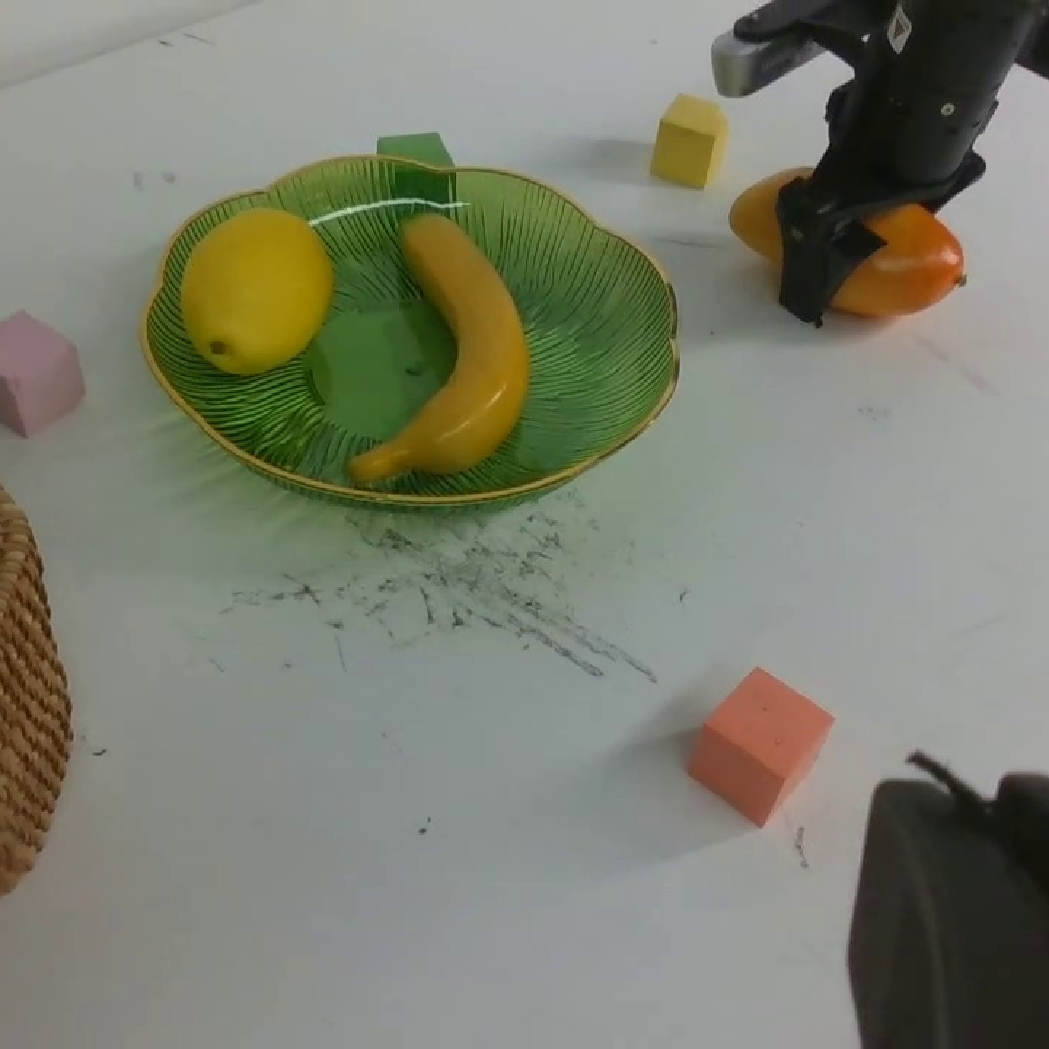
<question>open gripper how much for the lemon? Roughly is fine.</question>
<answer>7 cm</answer>
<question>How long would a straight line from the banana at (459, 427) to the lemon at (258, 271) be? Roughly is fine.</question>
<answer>12 cm</answer>
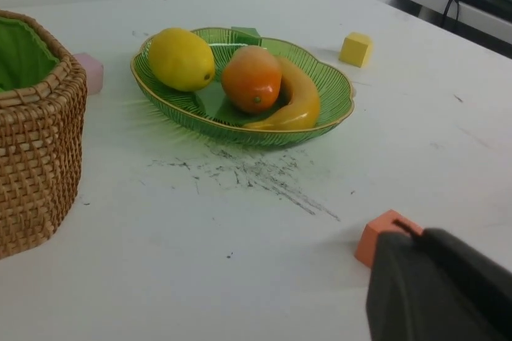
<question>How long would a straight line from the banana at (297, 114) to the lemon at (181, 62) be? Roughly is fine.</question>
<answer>13 cm</answer>
